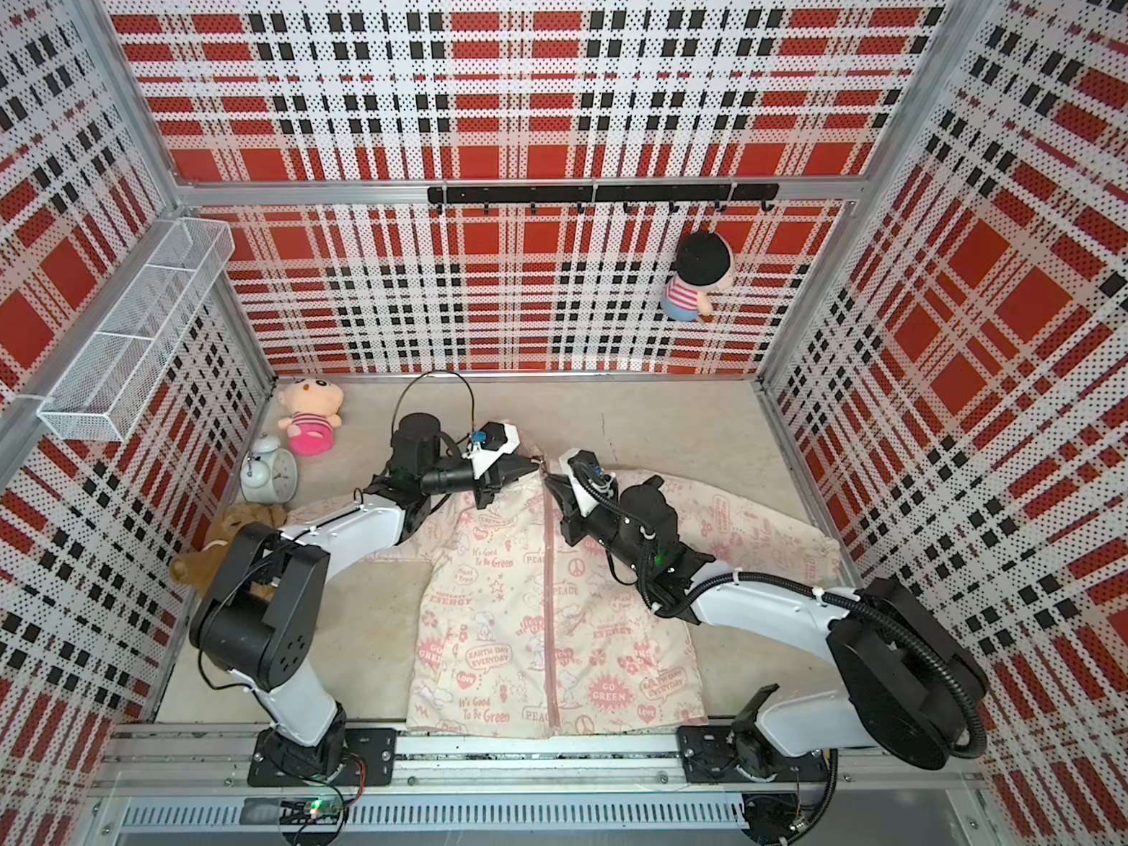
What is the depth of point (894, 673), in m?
0.433
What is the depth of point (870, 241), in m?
0.943
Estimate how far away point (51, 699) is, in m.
0.670
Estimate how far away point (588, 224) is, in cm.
99.5
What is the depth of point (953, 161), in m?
0.771
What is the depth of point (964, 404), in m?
0.753
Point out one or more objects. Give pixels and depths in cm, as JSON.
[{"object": "black hook rail", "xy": [485, 194], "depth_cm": 89.5}, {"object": "pink pig plush doll", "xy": [313, 407], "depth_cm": 110.3}, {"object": "black-haired hanging doll", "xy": [705, 259], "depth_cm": 93.9}]
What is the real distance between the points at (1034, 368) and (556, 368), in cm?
82.3
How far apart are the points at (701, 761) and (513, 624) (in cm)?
32.3
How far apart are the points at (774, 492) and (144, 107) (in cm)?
126.3
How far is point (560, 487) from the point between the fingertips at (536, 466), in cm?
5.1
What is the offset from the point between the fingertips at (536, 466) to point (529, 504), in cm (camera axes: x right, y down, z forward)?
-0.7, 6.8, 6.3
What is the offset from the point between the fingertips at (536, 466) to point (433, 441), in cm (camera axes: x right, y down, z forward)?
-14.6, -4.1, -10.3
